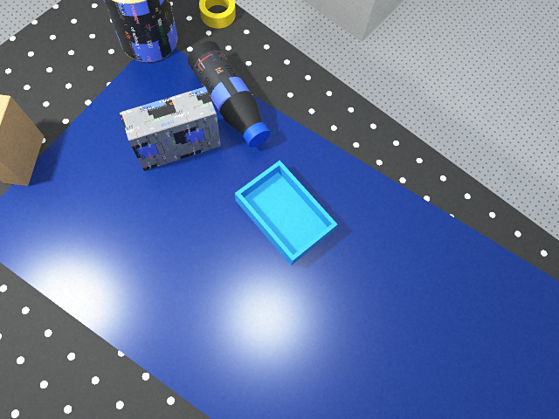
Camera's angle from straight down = 20°
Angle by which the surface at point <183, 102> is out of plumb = 90°
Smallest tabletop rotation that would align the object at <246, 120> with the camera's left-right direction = 58°
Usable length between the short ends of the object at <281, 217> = 9.2cm
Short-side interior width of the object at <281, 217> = 5.7cm
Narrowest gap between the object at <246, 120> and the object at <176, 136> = 1.1cm
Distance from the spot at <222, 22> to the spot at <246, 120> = 17.0cm
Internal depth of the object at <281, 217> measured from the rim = 1.9cm
